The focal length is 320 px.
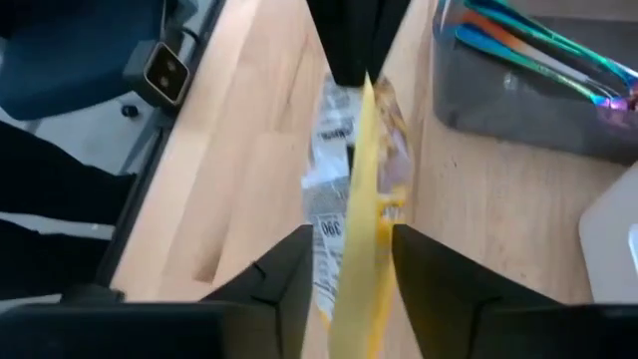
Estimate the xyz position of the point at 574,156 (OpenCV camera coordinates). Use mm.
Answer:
(174, -18, 219)

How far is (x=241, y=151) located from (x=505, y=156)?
20.9 cm

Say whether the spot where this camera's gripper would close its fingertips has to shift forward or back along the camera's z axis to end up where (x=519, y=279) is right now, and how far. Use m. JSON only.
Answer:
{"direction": "forward", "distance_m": 0.088}

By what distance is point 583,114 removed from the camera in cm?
22.1

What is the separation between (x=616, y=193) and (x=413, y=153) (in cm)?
11.9

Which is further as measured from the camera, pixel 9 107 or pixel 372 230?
pixel 9 107

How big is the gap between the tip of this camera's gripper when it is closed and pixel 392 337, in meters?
0.124

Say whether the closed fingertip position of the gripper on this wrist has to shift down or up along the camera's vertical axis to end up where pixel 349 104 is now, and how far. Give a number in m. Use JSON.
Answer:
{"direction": "up", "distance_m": 0.043}

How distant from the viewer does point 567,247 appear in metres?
0.198

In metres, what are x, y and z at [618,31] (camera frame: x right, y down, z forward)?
(0.230, -0.116, 0.248)

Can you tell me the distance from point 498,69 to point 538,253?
5.74 inches

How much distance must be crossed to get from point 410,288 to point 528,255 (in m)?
0.157

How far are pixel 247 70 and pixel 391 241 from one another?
10.65 inches

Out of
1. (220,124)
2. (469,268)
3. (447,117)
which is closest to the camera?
(469,268)

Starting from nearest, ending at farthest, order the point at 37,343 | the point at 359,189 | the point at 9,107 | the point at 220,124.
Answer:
the point at 37,343, the point at 359,189, the point at 220,124, the point at 9,107

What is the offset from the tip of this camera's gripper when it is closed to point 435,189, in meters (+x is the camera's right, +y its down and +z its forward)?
(0.072, -0.013, 0.122)

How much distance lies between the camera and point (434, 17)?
282mm

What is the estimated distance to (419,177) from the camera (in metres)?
0.238

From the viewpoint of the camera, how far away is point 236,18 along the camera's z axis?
0.357 m

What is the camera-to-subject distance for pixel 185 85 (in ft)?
1.045

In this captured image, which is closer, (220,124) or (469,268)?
(469,268)

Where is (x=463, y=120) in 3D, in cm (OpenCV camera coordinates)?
(10.8, -4.7, 24.4)

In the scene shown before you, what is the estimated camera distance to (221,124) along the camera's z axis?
0.987 feet

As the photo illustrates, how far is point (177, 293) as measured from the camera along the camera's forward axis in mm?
243

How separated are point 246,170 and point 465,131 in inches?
6.97

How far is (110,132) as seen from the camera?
1471 millimetres

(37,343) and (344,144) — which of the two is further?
(344,144)
